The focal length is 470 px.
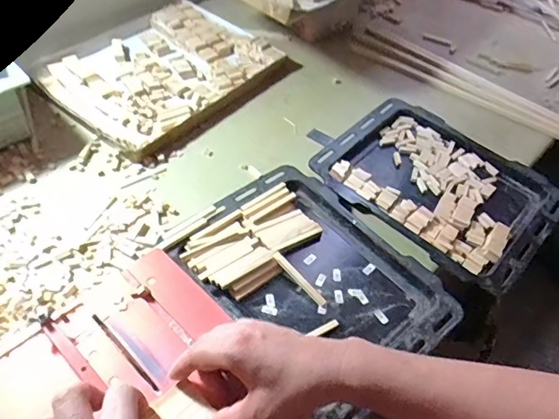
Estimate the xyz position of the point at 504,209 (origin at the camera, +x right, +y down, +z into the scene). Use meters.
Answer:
(0.351, 0.001, 0.727)

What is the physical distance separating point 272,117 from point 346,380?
0.606 m

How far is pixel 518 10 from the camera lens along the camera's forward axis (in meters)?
1.192

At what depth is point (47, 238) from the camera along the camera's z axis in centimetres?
65.4

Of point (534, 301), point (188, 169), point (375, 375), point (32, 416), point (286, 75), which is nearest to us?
point (375, 375)

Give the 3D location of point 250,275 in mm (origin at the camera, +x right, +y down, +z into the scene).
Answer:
(-39, 88, 622)

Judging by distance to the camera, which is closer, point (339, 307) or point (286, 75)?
point (339, 307)

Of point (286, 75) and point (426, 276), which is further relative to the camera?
point (286, 75)

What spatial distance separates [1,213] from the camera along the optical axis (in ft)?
2.209

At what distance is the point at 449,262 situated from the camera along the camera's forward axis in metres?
0.649

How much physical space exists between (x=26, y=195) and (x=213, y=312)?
40.5 centimetres

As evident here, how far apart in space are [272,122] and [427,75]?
35.8cm

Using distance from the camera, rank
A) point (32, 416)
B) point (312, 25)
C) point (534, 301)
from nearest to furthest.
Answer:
1. point (32, 416)
2. point (312, 25)
3. point (534, 301)

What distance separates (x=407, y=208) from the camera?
713mm

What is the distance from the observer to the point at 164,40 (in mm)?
976

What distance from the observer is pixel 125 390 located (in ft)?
1.167

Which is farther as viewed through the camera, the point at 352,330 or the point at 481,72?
the point at 481,72

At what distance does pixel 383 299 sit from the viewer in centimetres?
62.2

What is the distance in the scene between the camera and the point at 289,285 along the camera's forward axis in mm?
627

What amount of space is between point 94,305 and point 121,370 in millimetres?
75

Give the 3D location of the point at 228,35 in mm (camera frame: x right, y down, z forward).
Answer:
(-107, -367, 994)

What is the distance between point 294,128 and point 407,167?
211mm

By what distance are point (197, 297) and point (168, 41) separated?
67.7 cm
